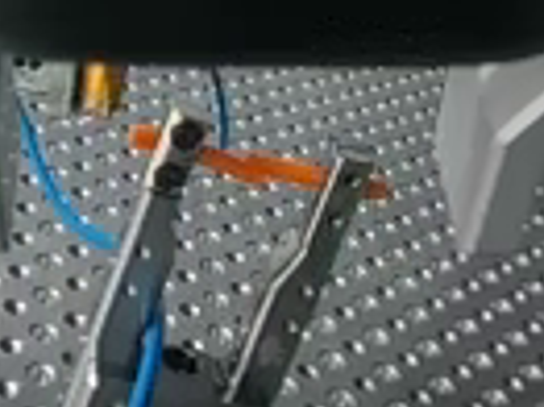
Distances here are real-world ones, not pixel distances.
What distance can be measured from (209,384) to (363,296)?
286mm

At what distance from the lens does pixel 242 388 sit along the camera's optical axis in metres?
0.199

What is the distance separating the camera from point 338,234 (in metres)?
0.186

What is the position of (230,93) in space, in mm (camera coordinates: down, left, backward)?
(-52, 19, -592)

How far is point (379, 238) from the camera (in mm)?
520

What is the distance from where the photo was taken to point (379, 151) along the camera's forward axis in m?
0.593

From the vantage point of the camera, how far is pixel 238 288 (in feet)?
1.501

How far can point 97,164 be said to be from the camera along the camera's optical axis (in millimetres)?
494

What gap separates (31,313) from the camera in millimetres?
400

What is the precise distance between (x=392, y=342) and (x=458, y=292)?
58 millimetres

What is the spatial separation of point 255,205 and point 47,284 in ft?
0.392

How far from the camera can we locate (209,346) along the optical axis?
418 millimetres

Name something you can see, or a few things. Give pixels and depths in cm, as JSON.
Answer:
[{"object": "clip", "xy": [301, 284], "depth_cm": 19.0}]

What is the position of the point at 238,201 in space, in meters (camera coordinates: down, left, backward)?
(-0.001, 0.013, -0.509)
